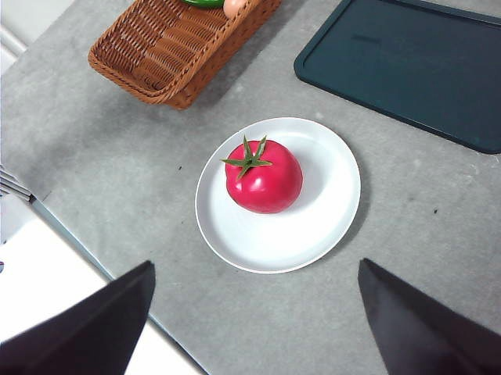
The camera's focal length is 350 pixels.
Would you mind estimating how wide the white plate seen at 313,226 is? 19 cm
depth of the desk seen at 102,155 51 cm
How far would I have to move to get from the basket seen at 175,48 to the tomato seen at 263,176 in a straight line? 33 cm
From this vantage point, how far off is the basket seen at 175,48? 55 cm
